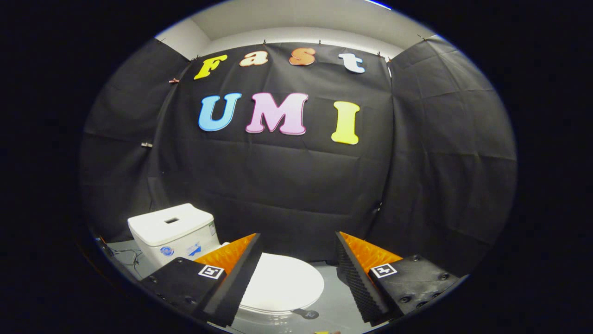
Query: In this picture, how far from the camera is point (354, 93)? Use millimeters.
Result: ~819 mm.
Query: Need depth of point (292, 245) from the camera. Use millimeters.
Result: ~938 mm.
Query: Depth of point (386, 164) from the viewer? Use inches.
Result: ~33.7 in.
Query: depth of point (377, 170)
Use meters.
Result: ~0.861 m.
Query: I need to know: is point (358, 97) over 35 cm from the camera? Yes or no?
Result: Yes.
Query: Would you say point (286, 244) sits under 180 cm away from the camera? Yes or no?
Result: Yes.
